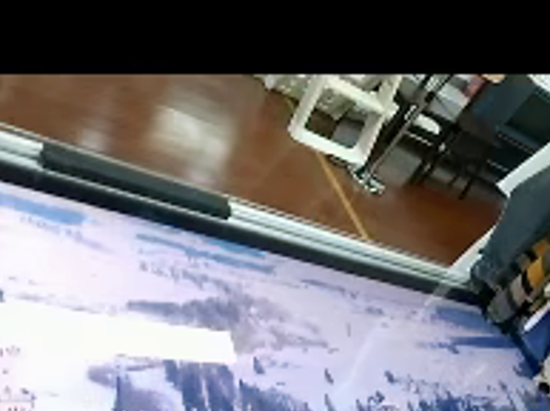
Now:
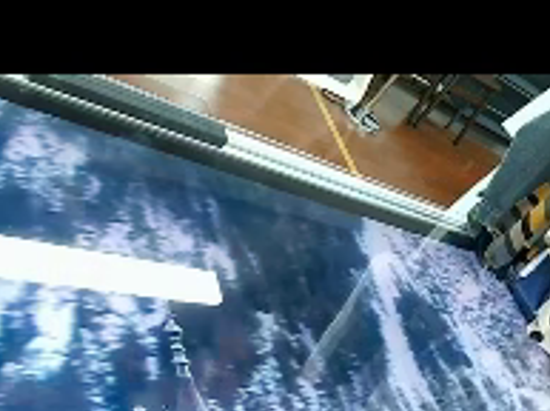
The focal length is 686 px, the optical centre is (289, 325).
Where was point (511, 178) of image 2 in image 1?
[509, 235]
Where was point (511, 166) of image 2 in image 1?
[508, 224]
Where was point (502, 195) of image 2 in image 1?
[502, 252]
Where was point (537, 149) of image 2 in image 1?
[532, 207]
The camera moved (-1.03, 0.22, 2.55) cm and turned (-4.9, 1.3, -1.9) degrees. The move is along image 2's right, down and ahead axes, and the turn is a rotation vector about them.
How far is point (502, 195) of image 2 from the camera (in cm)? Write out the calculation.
In image 1: (502, 252)
Lens distortion: small
Corrected for the turn = (502, 252) rotated by (4.9, -1.3, 1.9) degrees = (491, 200)
Shift in x = 491 - 502 = -11 px
Pixels from centre = 491 - 289 = 202 px
Depth = (focal length * move right - pixels from centre * move ahead) / shift = (686 * (-1.03) - 202 * 2.55) / (-11) = (-706.58 - 515.1) / (-11) = -1221.68 / (-11) = 111.1 cm
